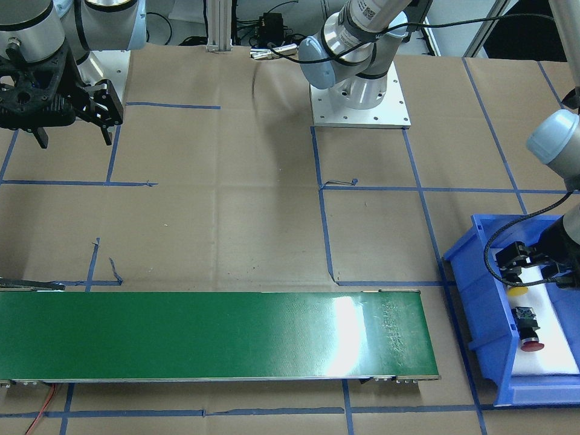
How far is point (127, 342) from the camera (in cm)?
72.1
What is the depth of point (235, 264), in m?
0.88
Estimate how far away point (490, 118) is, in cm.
113.4
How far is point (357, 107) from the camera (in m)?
1.10
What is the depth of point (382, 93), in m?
1.10
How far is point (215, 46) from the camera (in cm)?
116.6
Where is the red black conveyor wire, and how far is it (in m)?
(52, 387), 0.733 m
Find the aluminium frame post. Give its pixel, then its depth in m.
(220, 12), 1.090 m
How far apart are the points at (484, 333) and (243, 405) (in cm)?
45.8
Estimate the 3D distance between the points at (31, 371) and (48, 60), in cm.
49.9
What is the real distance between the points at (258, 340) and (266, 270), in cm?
17.3
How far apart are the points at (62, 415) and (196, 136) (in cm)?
65.4
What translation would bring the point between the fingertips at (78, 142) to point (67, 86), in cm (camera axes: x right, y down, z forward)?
3.6, -4.4, -12.4
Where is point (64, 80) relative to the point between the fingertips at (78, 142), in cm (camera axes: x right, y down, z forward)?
3.7, -4.8, -13.2
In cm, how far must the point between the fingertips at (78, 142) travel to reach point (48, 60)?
17.6
